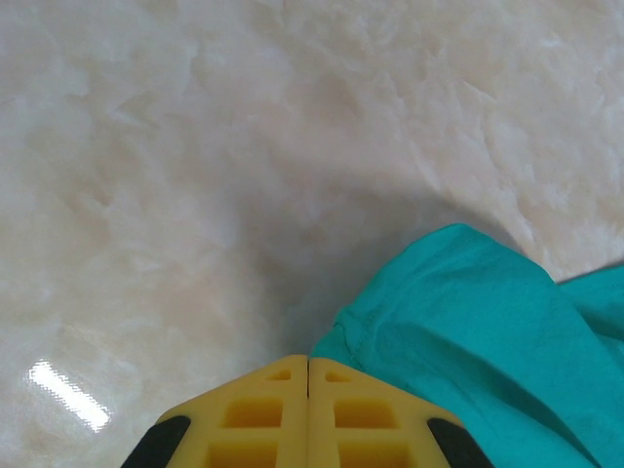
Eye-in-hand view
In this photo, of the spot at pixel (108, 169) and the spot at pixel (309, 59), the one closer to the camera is the spot at pixel (108, 169).
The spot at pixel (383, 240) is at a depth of 7.8 inches.
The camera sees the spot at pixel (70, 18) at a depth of 6.5 inches.
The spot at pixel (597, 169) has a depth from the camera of 9.3 inches.
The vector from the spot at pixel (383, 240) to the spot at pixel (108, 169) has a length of 5.3 inches.
